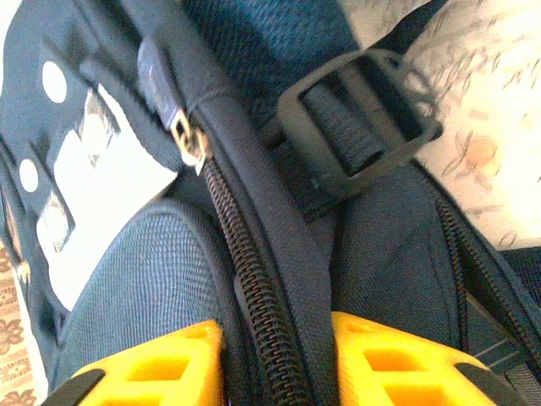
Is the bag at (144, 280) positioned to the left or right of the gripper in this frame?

left

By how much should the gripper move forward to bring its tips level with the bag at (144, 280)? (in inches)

0.7 inches

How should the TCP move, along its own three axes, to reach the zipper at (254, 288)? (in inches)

0.2 inches left, then 0.9 inches up, then 0.4 inches back

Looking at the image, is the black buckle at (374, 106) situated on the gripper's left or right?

right

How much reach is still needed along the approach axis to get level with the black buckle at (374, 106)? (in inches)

1.0 inches

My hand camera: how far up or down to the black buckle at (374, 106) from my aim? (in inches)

2.2 inches up

